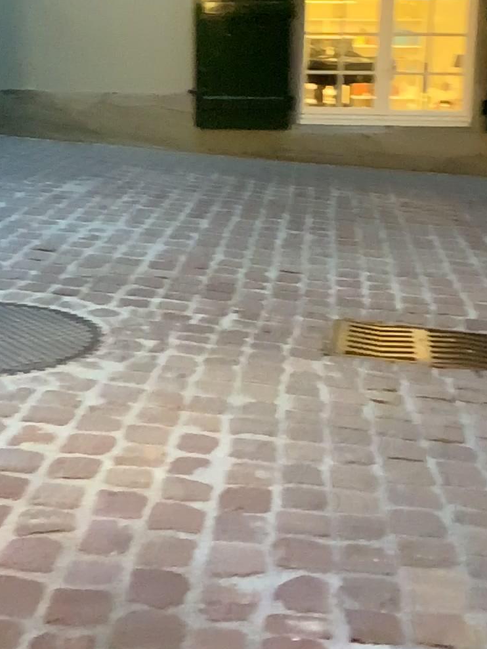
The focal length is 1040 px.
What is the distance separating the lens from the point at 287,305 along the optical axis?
3.29 metres

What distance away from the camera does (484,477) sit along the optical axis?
2.13 meters

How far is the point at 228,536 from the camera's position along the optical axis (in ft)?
5.96

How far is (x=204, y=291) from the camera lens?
3.36 metres

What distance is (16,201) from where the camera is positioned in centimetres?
444

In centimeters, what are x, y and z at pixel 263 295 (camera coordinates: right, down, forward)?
(6, -9, 336)

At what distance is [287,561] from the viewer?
1749 mm

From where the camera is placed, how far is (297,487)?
2.02 m

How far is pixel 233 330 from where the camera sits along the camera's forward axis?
2986 mm

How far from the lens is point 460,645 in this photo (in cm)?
155
